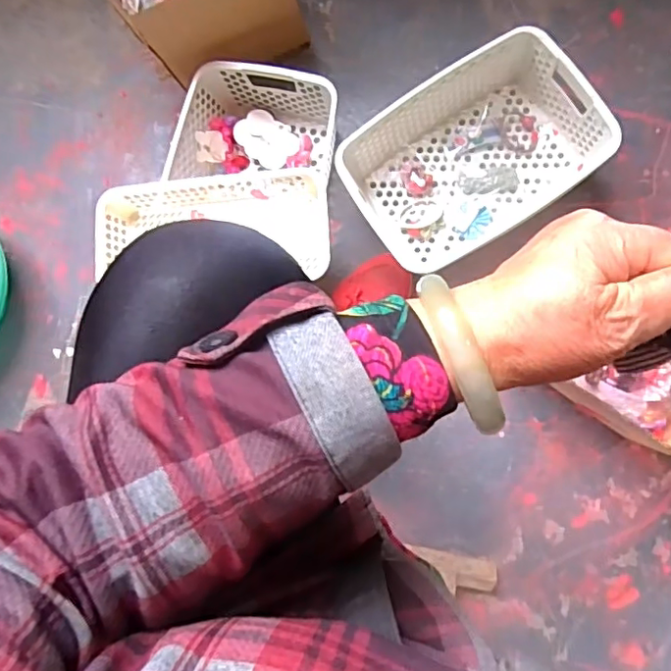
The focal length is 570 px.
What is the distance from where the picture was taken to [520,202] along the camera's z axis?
71.9cm

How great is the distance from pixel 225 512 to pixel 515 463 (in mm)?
554

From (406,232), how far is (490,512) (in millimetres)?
369

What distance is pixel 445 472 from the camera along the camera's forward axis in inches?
28.32

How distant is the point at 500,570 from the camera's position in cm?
71.0

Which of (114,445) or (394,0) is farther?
(394,0)

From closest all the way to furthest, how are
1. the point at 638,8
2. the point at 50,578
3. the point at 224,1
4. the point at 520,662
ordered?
the point at 50,578
the point at 520,662
the point at 224,1
the point at 638,8

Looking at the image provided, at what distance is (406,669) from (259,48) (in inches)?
28.51

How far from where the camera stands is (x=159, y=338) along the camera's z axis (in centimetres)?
28.9

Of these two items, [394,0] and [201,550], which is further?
[394,0]

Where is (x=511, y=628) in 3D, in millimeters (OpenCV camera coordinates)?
(213, 349, 703)

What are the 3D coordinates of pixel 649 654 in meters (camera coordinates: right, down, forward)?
(0.367, 0.369, 0.674)

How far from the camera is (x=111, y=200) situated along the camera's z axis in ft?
2.19

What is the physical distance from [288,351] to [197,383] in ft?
0.13

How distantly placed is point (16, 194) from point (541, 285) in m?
0.85

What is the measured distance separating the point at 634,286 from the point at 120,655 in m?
0.24

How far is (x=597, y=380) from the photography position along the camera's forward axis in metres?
0.57

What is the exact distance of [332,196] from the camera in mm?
771

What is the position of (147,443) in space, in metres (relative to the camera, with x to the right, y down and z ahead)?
(-0.074, 0.042, 0.236)

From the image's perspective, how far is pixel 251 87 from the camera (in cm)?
74.2

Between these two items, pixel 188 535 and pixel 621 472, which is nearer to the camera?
pixel 188 535

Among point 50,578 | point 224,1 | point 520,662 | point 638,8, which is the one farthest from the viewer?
point 638,8

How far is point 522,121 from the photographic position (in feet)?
2.37
